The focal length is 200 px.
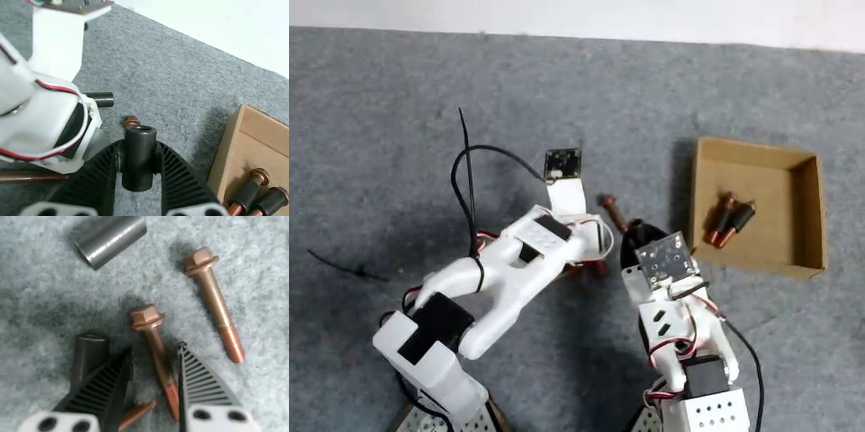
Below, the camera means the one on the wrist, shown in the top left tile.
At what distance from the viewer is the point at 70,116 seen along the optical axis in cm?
12.1

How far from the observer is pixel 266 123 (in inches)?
10.03

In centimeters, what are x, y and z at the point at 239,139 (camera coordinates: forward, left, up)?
(26.7, -11.8, -4.1)

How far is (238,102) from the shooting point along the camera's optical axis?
325mm

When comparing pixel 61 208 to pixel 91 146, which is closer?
pixel 61 208

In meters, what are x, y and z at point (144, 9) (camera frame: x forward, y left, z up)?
(0.425, 0.012, 0.207)

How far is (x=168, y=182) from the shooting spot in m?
0.092

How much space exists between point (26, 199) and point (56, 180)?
0.086 feet

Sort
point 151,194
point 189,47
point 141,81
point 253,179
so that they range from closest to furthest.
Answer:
point 151,194, point 253,179, point 141,81, point 189,47

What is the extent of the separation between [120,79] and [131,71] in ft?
0.086

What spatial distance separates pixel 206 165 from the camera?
231 mm

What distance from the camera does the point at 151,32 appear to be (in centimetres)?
39.7

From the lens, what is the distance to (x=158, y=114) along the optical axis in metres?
0.262

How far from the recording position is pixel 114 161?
107mm

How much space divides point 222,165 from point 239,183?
0.164 ft

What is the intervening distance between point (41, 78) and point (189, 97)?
8.73 inches

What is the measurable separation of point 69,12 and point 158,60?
23.0 centimetres

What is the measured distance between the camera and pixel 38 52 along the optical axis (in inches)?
5.09

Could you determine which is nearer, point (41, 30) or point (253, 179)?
point (41, 30)

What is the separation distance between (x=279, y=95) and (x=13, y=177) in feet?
1.347

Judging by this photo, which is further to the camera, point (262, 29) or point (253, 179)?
point (262, 29)

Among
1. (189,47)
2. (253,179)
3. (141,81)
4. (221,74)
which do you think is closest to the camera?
(253,179)

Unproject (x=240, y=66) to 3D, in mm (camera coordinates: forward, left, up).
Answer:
(404, -179, 83)
